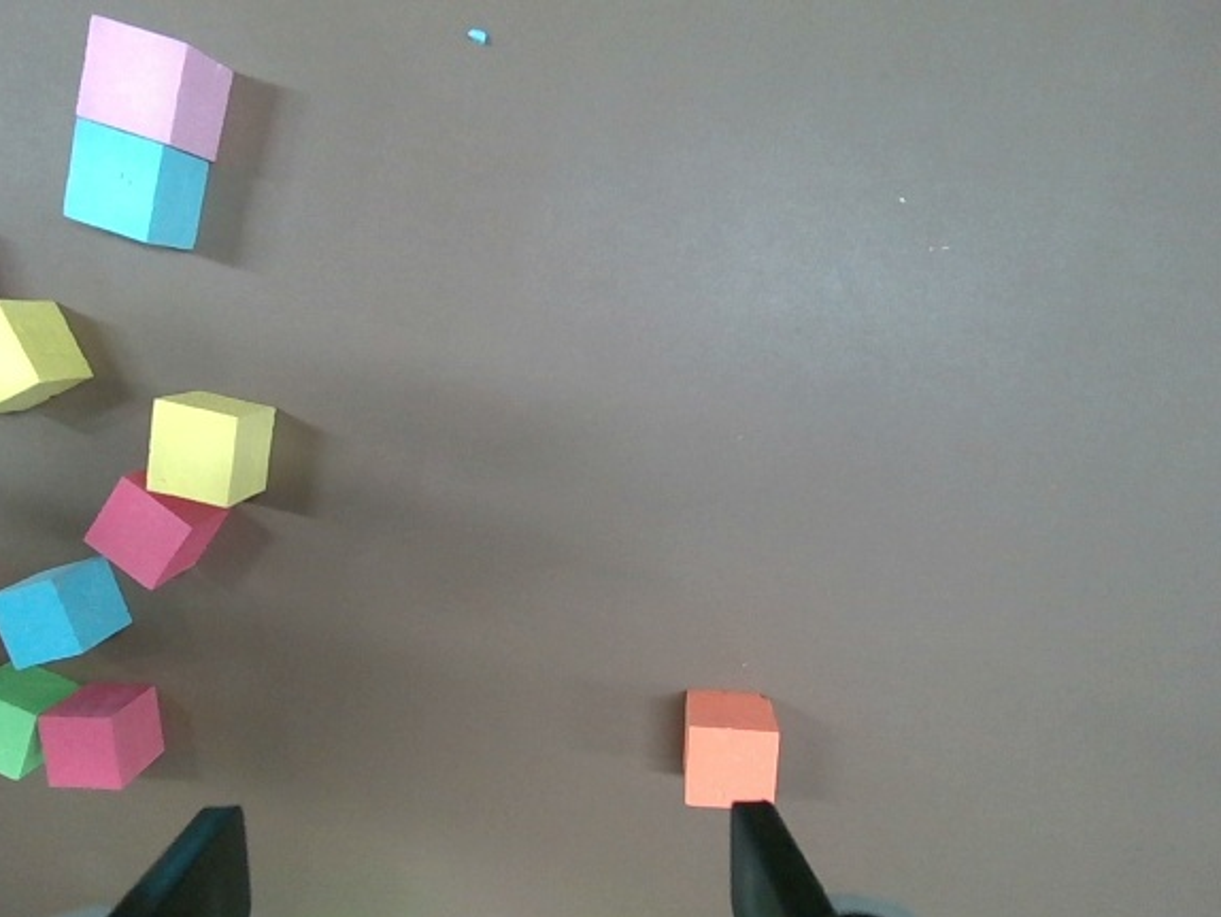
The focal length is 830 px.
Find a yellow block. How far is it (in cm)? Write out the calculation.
Position in the image: (211, 441)
Endpoints: (149, 441), (269, 456)
Size in the image = √((269 − 149)² + (456 − 441)²) = 121 px
True size ≈ 7.9 cm
Depth = focal length × true size ÷ size in the image = 830 × 7.9 ÷ 121 = 54.2 cm
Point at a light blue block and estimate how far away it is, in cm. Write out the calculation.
Position in the image: (137, 186)
Endpoints: (120, 233), (149, 139)
Size in the image = √((149 − 120)² + (233 − 139)²) = 98 px
True size ≈ 6.0 cm
Depth = focal length × true size ÷ size in the image = 830 × 6.0 ÷ 98 = 50.8 cm
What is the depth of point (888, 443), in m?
0.55
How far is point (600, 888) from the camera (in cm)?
65.2
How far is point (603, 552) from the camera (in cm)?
59.1
